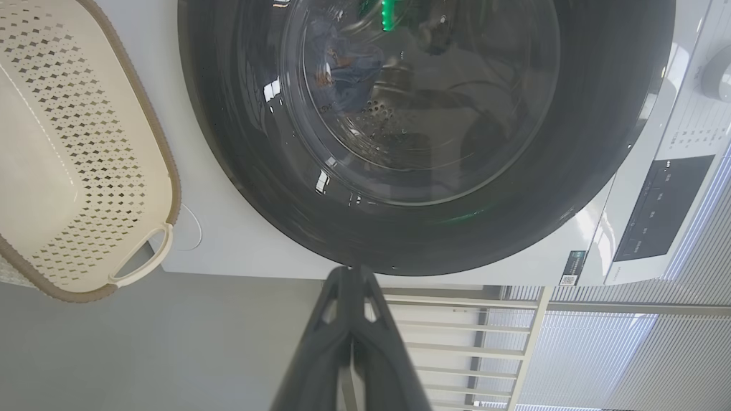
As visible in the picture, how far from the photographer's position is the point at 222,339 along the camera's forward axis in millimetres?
793

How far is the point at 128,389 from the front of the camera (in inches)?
20.36

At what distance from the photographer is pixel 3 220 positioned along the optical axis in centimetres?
36.0

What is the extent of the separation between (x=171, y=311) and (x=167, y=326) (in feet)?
0.092

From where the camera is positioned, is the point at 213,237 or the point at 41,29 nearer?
the point at 41,29

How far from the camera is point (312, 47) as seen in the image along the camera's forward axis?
0.383m

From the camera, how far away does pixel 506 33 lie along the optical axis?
0.351m

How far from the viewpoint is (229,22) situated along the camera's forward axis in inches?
12.92

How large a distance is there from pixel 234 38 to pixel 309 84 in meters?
0.094

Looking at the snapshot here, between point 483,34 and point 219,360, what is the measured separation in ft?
2.702

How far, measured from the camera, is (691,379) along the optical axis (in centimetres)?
145.3

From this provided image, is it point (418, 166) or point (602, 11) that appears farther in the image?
point (418, 166)

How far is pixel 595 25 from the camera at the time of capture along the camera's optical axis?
0.303 m

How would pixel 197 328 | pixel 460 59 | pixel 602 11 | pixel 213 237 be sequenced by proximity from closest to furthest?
pixel 602 11
pixel 460 59
pixel 213 237
pixel 197 328

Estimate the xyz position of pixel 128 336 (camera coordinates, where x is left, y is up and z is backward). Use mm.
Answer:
(368, -203, -522)

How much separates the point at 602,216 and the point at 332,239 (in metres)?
0.332

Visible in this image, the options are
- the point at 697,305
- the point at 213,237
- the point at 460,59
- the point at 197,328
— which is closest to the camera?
the point at 460,59

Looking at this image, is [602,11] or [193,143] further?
[193,143]

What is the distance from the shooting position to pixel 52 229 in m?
0.411

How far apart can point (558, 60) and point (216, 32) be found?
1.086 ft

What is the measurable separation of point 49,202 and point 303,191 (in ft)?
1.052

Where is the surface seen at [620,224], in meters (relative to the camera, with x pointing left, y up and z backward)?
(-0.318, -0.023, -0.429)

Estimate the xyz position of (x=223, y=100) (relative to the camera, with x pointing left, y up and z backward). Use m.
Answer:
(0.147, 0.109, -0.359)
